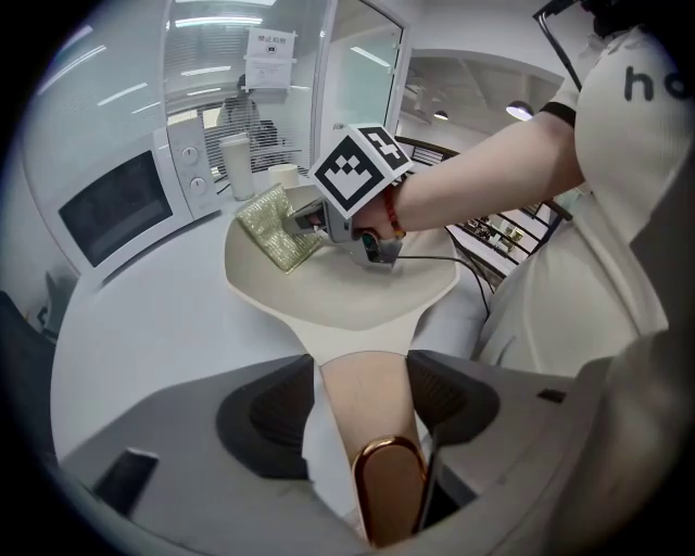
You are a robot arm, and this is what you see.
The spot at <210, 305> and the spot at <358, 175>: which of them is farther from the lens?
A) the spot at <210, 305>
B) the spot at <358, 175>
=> A)
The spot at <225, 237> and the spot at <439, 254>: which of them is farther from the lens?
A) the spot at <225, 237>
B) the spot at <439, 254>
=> B)
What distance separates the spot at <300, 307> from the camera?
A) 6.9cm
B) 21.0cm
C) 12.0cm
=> B)
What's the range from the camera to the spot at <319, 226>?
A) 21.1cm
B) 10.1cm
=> A)
